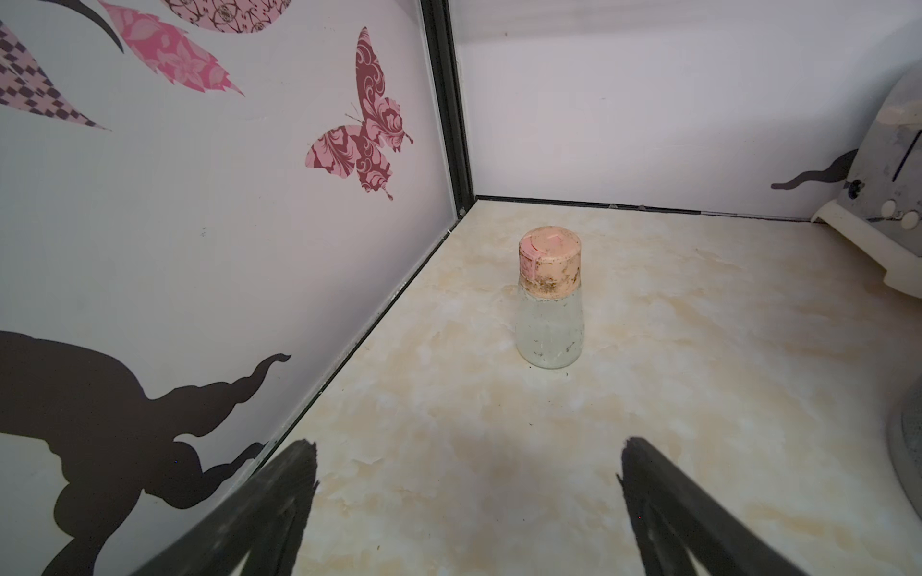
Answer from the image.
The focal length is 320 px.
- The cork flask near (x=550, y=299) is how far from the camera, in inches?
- 9.6 in
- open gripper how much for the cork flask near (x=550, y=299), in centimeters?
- 4.8 cm
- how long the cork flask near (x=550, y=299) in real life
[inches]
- 4.6 in
